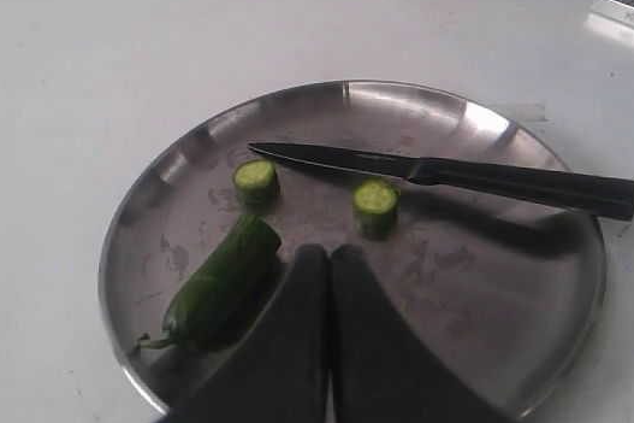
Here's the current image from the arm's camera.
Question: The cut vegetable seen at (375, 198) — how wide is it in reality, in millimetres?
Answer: 24 millimetres

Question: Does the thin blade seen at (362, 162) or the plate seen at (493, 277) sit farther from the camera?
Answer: the thin blade

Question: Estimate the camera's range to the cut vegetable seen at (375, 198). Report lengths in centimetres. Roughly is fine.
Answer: 33 centimetres

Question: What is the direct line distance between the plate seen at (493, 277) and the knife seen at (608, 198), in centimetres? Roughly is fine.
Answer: 7 centimetres

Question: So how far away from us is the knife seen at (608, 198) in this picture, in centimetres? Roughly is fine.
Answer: 30 centimetres

